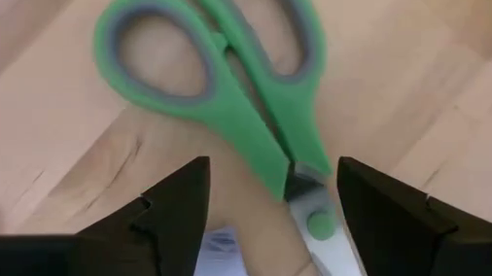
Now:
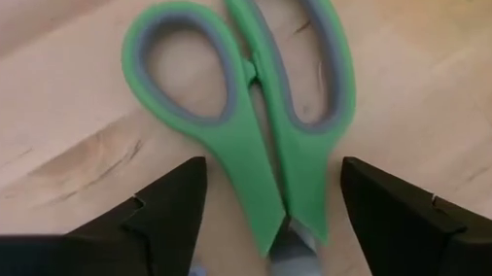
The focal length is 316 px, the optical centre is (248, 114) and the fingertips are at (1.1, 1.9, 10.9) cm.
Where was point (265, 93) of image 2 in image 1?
[241, 57]
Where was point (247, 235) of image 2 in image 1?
[259, 187]
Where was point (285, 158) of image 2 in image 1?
[275, 111]
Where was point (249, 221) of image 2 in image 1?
[256, 175]
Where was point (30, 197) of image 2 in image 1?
[58, 215]
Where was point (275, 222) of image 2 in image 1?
[282, 171]
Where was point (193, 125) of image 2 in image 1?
[183, 106]
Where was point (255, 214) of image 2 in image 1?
[260, 167]
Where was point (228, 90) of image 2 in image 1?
[205, 65]
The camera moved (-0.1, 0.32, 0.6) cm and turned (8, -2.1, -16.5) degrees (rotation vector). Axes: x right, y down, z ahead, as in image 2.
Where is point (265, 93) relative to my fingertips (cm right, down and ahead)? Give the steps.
In image 1: (241, 57)
Lens distortion: small, but the point shifts too little to triangulate reliably
Depth ≈ 10.7 cm
Right of the camera = (x − centre x) × depth ÷ focal length = (265 − 248) × 10.7 ÷ 316 = 0.6 cm
Down from the camera = (y − centre y) × depth ÷ focal length = (93 − 114) × 10.7 ÷ 316 = -0.7 cm
Offset = (right, down, depth) − fingertips = (0.6, -0.7, 10.7) − (1.1, 1.9, 10.9) = (-0.5, -2.6, -0.2) cm
Between the fingers? no
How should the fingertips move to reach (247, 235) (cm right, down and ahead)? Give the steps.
In image 1: (259, 187)
Lens distortion: small
Corrected for the turn = (259, 187) rotated by (-8, 2.1, 16.5) degrees = (243, 237)
Parallax in x = 243 − 247 = -4 px, too small to triangulate
Depth ≈ 10.9 cm
Right of the camera = (x − centre x) × depth ÷ focal length = (247 − 248) × 10.9 ÷ 316 = 0.0 cm
Down from the camera = (y − centre y) × depth ÷ focal length = (235 − 114) × 10.9 ÷ 316 = 4.2 cm
Offset = (right, down, depth) − fingertips = (0.0, 4.2, 10.9) − (1.1, 1.9, 10.9) = (-1.1, 2.3, 0.0) cm
Between the fingers? no
